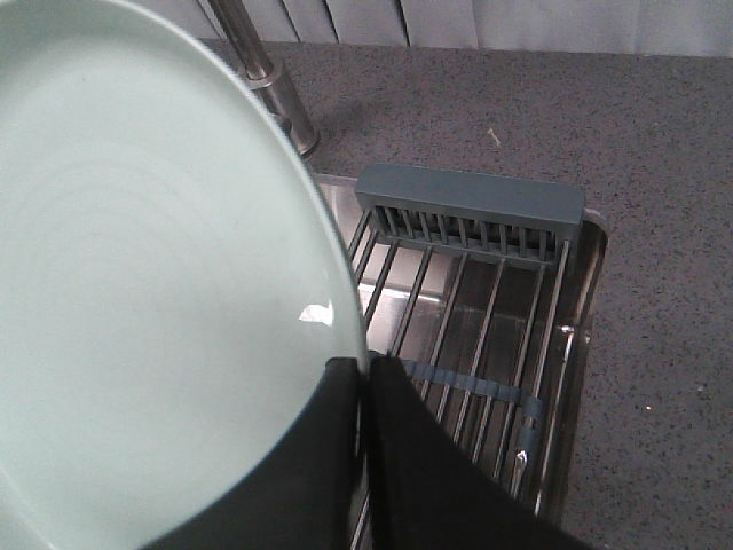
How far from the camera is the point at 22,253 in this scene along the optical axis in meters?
0.185

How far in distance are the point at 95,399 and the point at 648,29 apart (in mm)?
515

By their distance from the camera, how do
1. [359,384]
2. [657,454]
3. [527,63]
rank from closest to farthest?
[359,384] < [657,454] < [527,63]

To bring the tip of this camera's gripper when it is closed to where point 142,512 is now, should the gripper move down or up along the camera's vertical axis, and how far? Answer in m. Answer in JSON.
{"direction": "down", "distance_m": 0.049}

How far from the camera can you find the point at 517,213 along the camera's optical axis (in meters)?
0.444

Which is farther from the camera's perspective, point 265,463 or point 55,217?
point 55,217

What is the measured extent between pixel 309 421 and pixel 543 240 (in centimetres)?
40.1

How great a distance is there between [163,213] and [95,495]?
9.4cm

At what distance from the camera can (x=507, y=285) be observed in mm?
465

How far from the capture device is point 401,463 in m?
0.078

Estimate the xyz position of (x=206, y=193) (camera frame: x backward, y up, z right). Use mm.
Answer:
(-162, 18, -45)

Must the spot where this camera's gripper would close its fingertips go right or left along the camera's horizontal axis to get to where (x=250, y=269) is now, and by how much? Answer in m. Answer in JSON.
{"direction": "left", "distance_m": 0.033}

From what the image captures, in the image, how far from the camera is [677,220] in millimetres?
419

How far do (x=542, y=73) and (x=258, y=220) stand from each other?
451mm

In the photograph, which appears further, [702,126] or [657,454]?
[702,126]

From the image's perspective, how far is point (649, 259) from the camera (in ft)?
1.341

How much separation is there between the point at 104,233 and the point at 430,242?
369mm

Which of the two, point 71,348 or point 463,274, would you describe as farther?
point 463,274

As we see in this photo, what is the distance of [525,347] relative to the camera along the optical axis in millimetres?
415

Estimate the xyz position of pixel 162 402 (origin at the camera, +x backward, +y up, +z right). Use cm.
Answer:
(-17.4, -4.4, -6.2)

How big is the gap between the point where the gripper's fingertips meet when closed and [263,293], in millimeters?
52

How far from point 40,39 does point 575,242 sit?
0.389 meters

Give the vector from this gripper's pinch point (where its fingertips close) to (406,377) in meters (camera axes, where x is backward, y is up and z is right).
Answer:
(0.013, 0.007, 0.008)

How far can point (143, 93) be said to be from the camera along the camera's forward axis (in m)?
0.163

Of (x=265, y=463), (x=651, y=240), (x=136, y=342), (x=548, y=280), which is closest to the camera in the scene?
(x=265, y=463)

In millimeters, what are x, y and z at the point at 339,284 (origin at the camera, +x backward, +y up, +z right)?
(-147, -7, -7)

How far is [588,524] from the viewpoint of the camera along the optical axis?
13.02 inches
